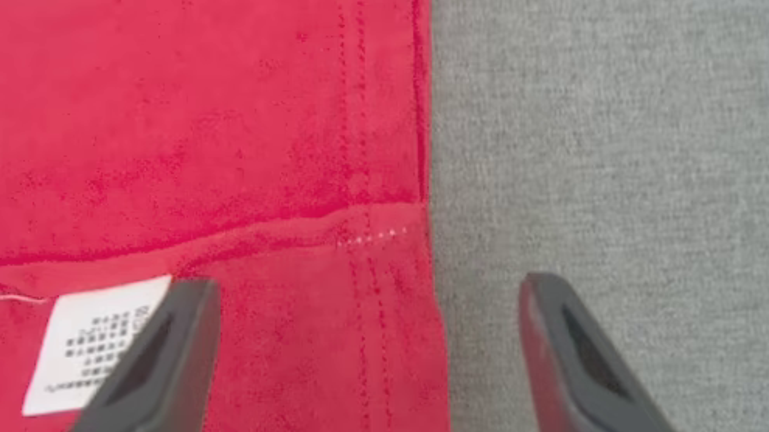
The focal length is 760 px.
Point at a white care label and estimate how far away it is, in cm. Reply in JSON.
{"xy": [101, 316], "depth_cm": 16.8}
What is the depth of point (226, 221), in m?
0.182
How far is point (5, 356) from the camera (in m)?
0.172
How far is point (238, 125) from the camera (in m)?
0.186
